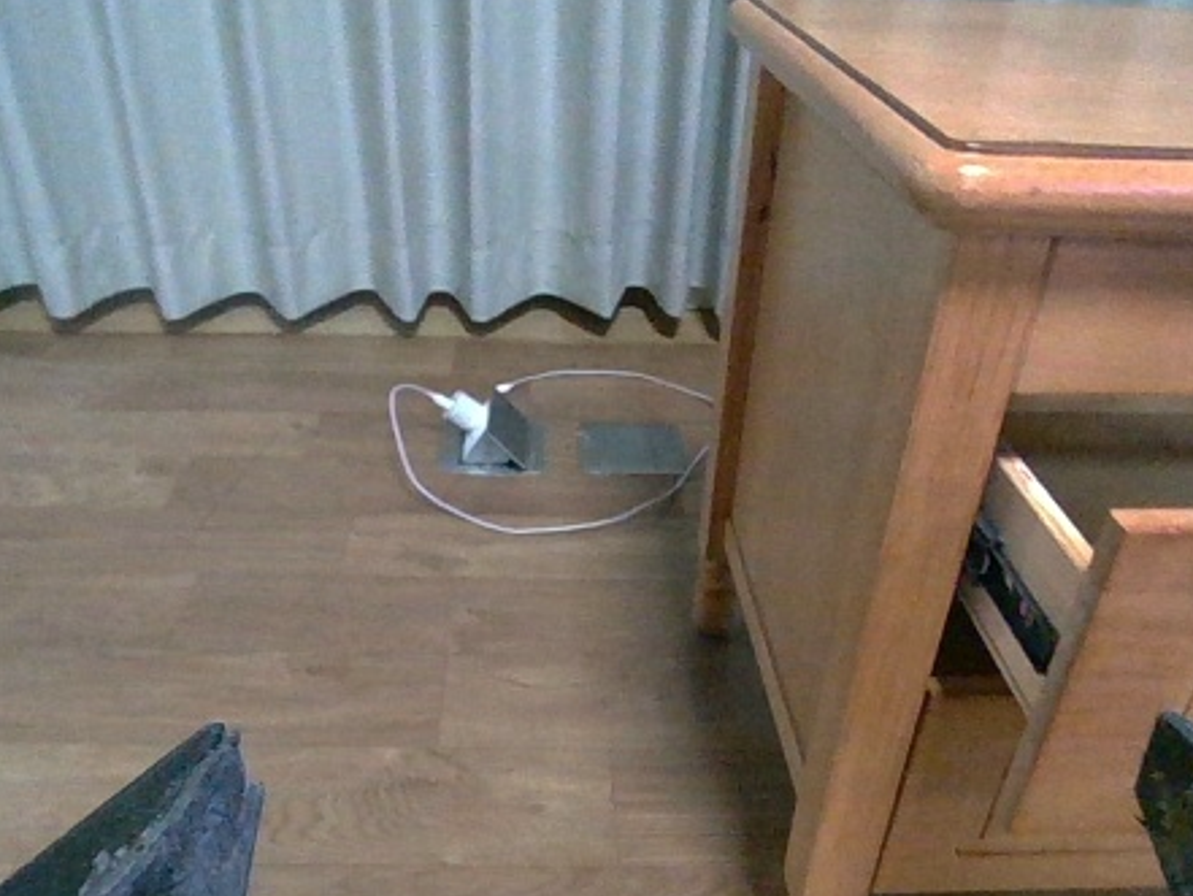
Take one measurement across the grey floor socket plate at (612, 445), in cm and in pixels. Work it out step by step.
Physical span ≈ 12.2 cm
Edge pixels: (580, 449), (685, 449)
Span in pixels = 685 − 580 = 105 px
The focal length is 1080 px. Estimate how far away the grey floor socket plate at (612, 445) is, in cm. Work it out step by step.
Depth = focal length × physical span ÷ span in pixels = 1080 × 12.2 ÷ 105 = 125.5 cm
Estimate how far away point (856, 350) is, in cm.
49.9
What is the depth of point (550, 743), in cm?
85.1
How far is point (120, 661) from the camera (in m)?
0.915
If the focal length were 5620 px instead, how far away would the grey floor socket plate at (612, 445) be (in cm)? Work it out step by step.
Depth = focal length × physical span ÷ span in pixels = 5620 × 12.2 ÷ 105 = 653.0 cm
